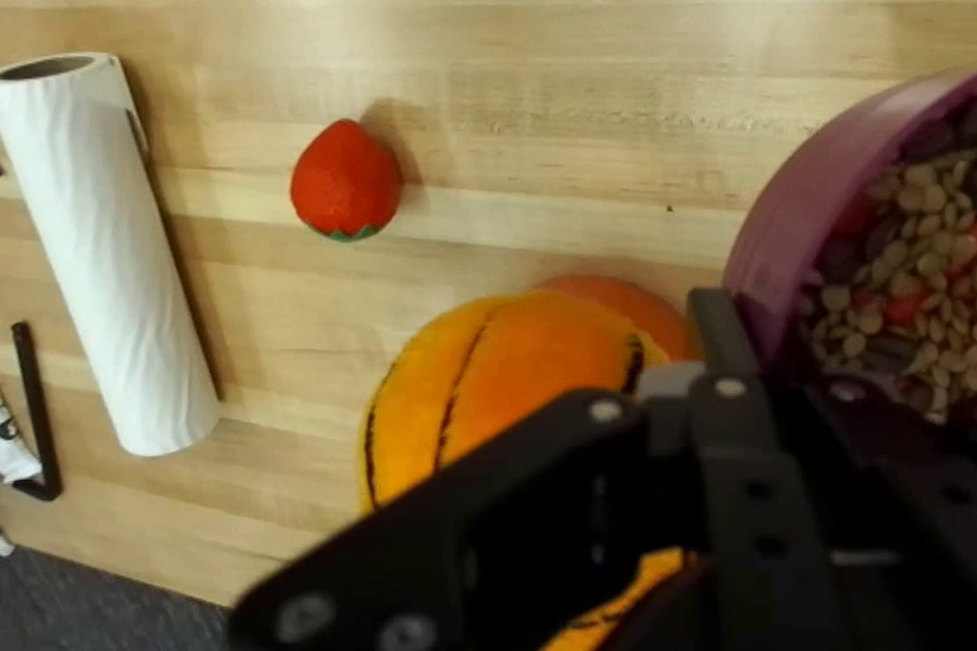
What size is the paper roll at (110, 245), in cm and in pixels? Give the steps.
Actual span ≈ 20.8 cm
Edge pixels: (45, 59), (182, 449)
Apparent span = √((182 − 45)² + (449 − 59)²) = 413 px
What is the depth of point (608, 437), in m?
0.113
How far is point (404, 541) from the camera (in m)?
0.093
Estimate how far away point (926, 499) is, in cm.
9.5
